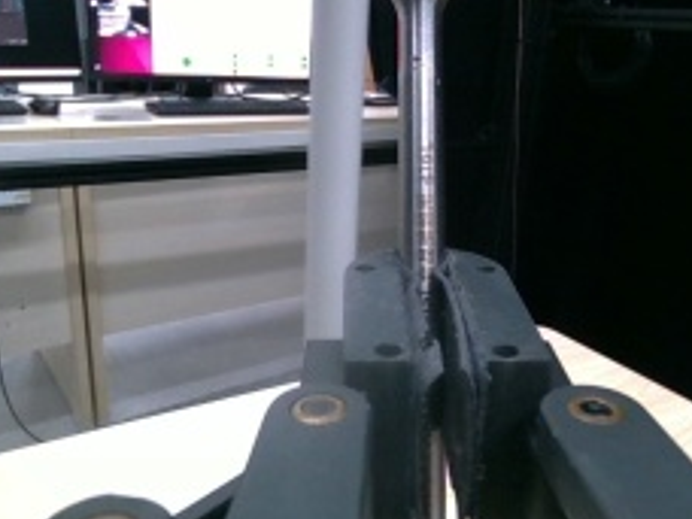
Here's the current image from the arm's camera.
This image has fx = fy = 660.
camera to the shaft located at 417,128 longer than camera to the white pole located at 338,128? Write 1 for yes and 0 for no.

0

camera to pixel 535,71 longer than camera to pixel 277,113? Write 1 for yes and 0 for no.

0

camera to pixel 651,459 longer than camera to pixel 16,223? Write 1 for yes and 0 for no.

0

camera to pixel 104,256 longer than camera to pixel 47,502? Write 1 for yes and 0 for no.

1

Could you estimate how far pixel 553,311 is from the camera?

5.3 ft from the camera.

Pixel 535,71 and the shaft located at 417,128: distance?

They're about 4.7 ft apart.

